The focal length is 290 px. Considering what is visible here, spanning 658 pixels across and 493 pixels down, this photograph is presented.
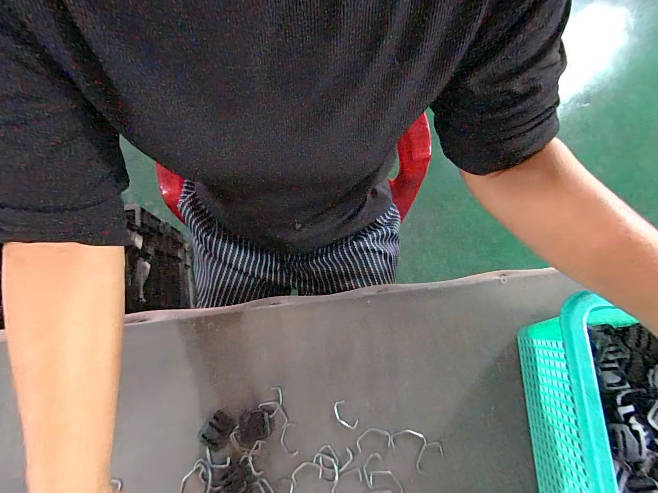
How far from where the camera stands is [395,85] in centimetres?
33.6

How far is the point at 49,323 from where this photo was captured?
229 mm

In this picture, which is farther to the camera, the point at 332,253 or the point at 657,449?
the point at 332,253

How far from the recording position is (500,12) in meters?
0.227

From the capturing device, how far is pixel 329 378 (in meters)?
0.343

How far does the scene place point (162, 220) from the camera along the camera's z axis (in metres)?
0.549

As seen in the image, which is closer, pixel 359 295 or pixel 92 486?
pixel 92 486

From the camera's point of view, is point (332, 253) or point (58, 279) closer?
point (58, 279)

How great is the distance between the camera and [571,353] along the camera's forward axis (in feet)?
0.799

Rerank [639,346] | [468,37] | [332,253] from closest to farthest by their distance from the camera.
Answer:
[468,37] < [639,346] < [332,253]

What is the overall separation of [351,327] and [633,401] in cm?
28.5

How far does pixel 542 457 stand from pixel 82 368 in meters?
0.436

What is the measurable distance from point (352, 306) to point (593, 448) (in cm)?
24.0

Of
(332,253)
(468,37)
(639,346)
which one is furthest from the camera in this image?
(332,253)

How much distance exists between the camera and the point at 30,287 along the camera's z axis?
0.228m

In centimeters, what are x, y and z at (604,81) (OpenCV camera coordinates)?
(27.8, -16.7, 29.2)

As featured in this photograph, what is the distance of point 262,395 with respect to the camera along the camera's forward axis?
13.29 inches

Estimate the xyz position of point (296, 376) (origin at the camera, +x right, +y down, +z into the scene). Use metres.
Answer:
(-0.039, 0.154, 0.344)

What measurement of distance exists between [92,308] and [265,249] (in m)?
0.260

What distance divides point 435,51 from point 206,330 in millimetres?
401

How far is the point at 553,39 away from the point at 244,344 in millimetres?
396

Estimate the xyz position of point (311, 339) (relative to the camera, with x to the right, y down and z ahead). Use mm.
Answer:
(-22, 115, 359)

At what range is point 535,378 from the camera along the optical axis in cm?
30.5
